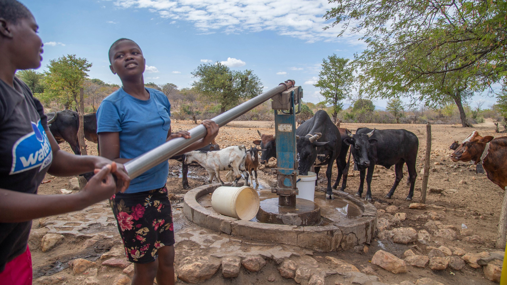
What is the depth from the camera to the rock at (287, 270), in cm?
318.4
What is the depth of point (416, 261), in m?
3.59
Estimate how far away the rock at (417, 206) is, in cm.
604.7
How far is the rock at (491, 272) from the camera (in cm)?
338.3
